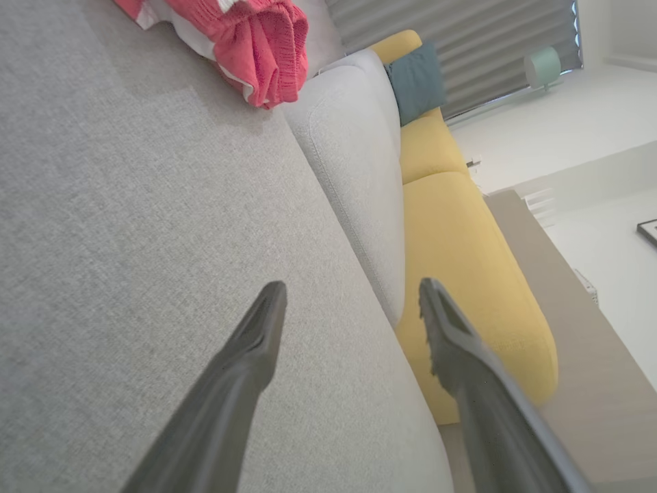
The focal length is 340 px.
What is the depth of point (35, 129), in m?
0.135
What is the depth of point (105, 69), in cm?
17.5
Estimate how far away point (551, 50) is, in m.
2.725
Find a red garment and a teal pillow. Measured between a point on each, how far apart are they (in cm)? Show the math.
Red garment: at (254, 29), depth ≈ 24.8 cm
Teal pillow: at (413, 72), depth ≈ 248.0 cm
Gap in the image plane ≈ 134.6 cm
Depth gap = 248.0 - 24.8 = 223.2 cm
Straight-line distance = √(gap in the image plane² + depth gap²) = √(134.6² + 223.2²) = 260.6 cm
